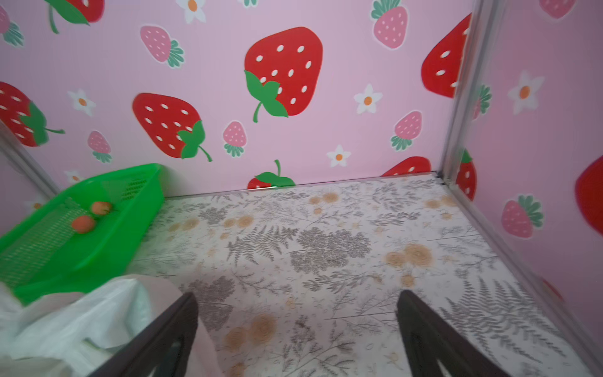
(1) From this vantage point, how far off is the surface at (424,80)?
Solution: 46.3 centimetres
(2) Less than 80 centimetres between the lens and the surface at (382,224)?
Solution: yes
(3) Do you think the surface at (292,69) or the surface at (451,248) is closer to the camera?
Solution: the surface at (451,248)
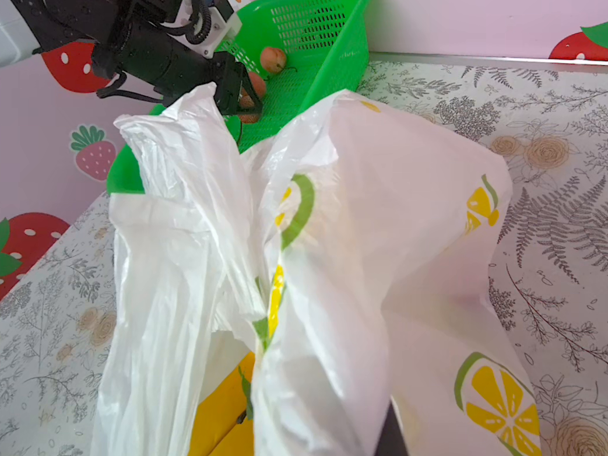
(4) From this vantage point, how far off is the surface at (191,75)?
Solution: 46.6 centimetres
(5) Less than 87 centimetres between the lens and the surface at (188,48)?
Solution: yes
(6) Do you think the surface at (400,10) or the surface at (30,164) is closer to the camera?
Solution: the surface at (400,10)
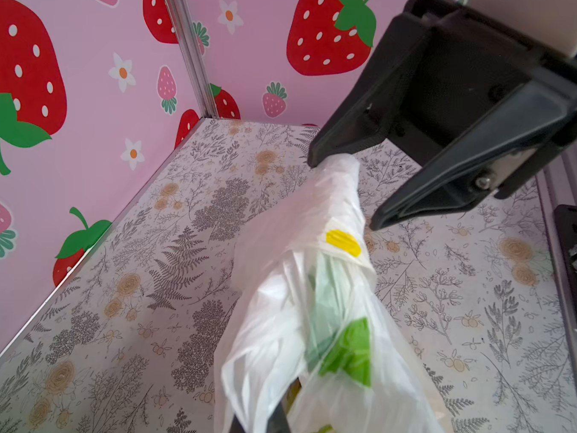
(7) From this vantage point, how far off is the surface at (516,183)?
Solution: 15.9 centimetres
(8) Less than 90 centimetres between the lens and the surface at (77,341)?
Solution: yes
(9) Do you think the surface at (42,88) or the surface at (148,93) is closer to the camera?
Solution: the surface at (42,88)
